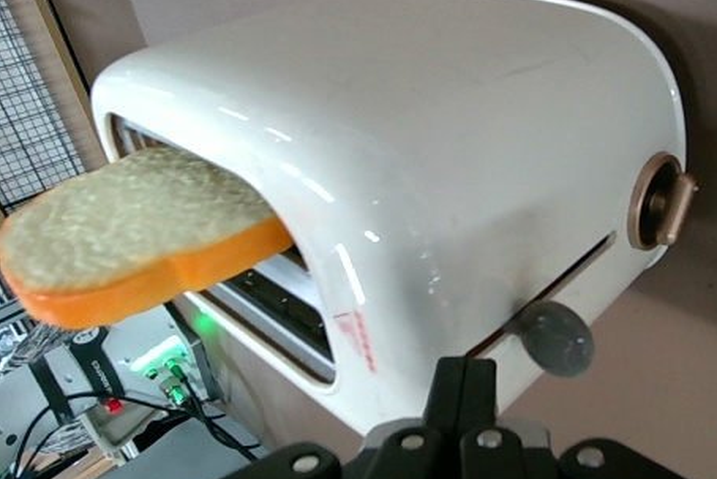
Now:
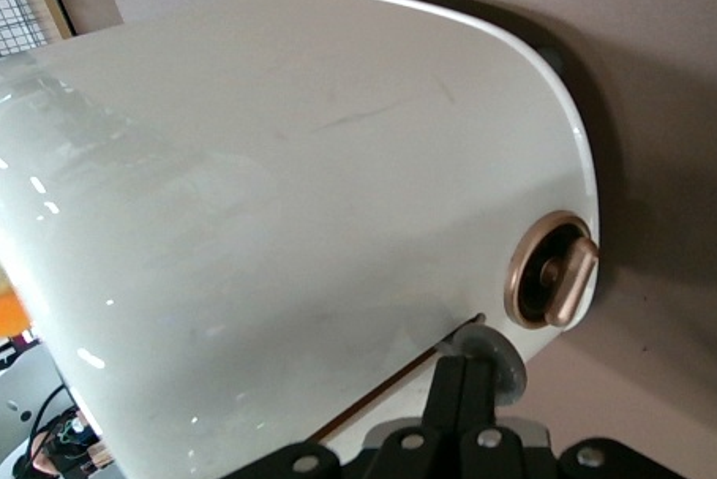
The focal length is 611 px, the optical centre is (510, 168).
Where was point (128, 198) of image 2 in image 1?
[385, 126]
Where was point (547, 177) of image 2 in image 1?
[656, 127]
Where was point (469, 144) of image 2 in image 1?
[607, 97]
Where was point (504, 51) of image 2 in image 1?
[614, 29]
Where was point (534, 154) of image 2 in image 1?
[648, 108]
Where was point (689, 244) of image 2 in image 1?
out of view
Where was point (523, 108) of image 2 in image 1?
[638, 72]
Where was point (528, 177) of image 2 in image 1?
[645, 126]
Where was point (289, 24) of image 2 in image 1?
[418, 11]
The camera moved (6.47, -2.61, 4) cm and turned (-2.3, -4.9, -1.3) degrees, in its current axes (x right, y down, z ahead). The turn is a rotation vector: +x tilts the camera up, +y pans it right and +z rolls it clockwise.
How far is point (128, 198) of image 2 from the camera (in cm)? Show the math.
Same point in image 1: (385, 126)
Lens distortion: small
Corrected for the turn = (385, 126) rotated by (2.3, 4.9, 1.3) degrees = (440, 100)
Shift in x = 440 − 128 = 312 px
Pixels from centre = 440 − 510 = -70 px
Depth = (focal length × move right − pixels from centre × move ahead) / shift = (611 × 6.47 − (-70) × 4) / 312 = (3953.17 − (-280)) / 312 = 4233.17 / 312 = 13.6 cm
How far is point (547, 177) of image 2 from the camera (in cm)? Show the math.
Same point in image 1: (656, 127)
Lens distortion: small
Corrected for the turn = (656, 127) rotated by (2.3, 4.9, 1.3) degrees = (714, 105)
Shift in x = 714 − 547 = 167 px
Pixels from centre = 714 − 510 = 204 px
Depth = (focal length × move right − pixels from centre × move ahead) / shift = (611 × 6.47 − 204 × 4) / 167 = (3953.17 − 816) / 167 = 3137.17 / 167 = 18.8 cm
